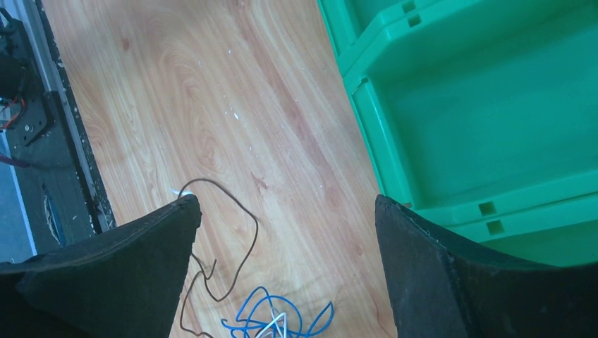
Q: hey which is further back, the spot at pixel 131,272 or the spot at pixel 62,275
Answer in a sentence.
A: The farther one is the spot at pixel 131,272.
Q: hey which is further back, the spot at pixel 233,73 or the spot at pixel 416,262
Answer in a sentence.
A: The farther one is the spot at pixel 233,73.
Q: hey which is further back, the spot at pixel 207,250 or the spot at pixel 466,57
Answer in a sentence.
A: The farther one is the spot at pixel 207,250.
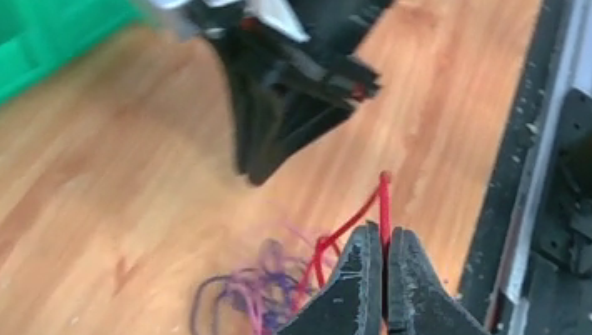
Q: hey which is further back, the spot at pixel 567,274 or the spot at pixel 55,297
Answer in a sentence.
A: The farther one is the spot at pixel 567,274.
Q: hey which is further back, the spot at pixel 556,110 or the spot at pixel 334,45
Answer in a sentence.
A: The farther one is the spot at pixel 556,110.
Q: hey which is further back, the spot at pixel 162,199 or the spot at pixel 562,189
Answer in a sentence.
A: The farther one is the spot at pixel 562,189.
